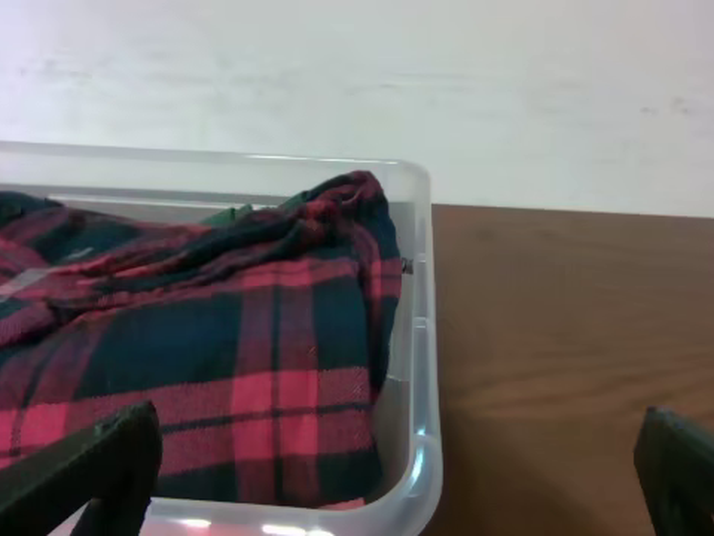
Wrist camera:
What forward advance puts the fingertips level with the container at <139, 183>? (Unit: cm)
27.6 cm
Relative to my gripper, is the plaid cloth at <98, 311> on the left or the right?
left
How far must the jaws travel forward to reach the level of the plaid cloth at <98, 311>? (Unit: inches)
3.9 in
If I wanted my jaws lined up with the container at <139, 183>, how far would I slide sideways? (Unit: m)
left 0.193 m
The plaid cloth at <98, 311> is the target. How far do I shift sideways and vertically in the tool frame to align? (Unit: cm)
left 12.3 cm; down 2.8 cm
